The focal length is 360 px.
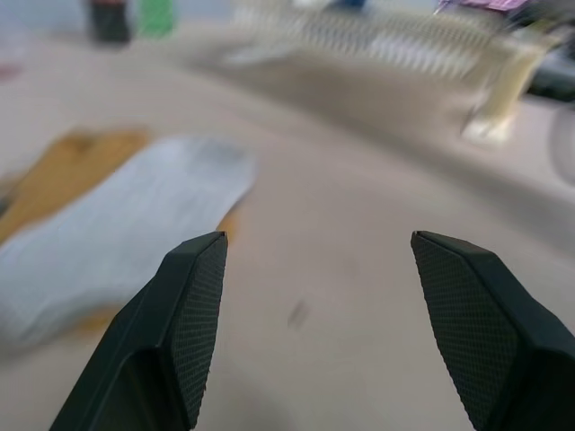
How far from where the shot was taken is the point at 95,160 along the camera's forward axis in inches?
9.27

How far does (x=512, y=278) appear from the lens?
0.070m

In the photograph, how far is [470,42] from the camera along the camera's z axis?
0.299m

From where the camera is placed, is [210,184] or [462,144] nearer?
[210,184]

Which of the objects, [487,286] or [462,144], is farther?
[462,144]

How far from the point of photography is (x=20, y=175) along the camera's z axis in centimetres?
23.6

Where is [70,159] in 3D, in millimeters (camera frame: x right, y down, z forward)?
(-145, -40, 236)

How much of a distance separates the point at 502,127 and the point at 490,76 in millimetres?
73

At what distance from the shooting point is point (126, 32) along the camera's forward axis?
506 millimetres

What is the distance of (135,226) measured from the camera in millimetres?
184

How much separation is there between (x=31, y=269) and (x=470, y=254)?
0.550 ft

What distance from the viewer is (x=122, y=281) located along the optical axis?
0.156 metres

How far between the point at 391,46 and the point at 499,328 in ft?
1.112

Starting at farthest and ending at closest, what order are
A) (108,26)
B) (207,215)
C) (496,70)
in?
(108,26)
(496,70)
(207,215)

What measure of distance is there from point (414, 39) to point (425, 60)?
0.025 metres

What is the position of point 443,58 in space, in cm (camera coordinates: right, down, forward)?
(14.4, -14.8, 32.3)

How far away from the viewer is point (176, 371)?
0.202 ft

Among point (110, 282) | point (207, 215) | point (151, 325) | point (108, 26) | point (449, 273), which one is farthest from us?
point (108, 26)

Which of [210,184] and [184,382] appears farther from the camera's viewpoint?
[210,184]

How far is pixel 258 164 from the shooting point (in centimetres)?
28.1

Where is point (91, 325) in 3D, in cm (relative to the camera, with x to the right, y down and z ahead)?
(-8.7, 4.8, 15.5)

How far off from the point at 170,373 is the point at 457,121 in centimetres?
43.0

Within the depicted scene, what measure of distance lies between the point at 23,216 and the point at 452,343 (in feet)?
0.700
